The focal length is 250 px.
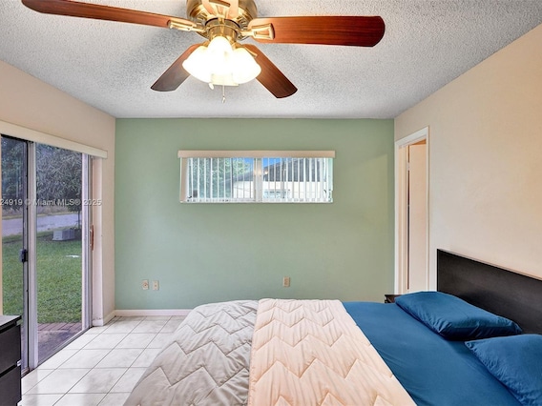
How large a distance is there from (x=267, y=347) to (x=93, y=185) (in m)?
2.82

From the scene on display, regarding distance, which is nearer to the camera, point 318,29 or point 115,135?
point 318,29

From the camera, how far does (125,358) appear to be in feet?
7.80

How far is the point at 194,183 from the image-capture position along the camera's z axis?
3.24 m

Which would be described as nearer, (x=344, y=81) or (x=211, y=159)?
(x=344, y=81)

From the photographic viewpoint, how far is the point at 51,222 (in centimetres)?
250

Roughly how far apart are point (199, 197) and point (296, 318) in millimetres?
2057

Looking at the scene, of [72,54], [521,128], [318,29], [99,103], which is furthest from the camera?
[99,103]

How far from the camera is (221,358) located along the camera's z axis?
1.31 meters

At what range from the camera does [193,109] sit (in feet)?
9.49

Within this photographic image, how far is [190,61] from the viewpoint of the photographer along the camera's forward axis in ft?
4.10

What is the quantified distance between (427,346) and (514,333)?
1.77 feet

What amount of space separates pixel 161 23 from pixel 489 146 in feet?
7.07

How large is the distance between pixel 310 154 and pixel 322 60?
4.55 ft

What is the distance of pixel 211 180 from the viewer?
10.6 ft

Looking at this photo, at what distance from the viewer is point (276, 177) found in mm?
3188

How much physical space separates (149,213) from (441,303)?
3183 mm

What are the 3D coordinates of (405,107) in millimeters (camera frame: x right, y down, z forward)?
(1494, -1065, 2698)

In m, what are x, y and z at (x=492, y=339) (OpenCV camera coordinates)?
(1.15, 0.71, 1.24)

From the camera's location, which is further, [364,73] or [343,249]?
[343,249]

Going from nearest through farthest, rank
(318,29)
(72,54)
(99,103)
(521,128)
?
(318,29)
(521,128)
(72,54)
(99,103)

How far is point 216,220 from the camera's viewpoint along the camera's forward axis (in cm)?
321

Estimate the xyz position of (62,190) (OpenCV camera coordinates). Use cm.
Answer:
(-210, -13, 265)
